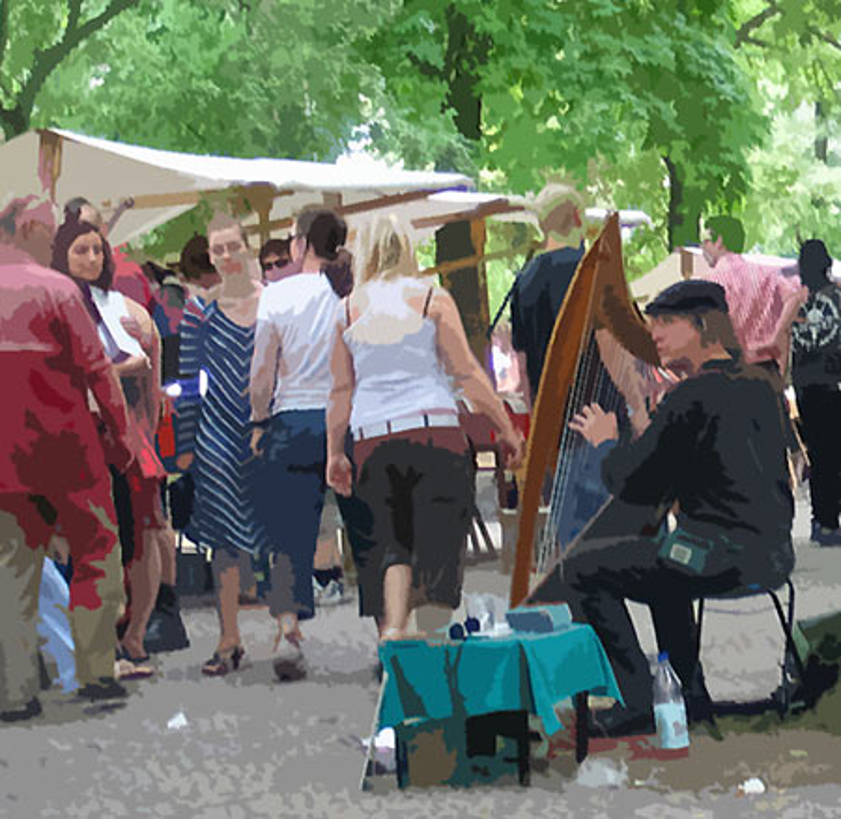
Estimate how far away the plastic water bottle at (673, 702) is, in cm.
922.5
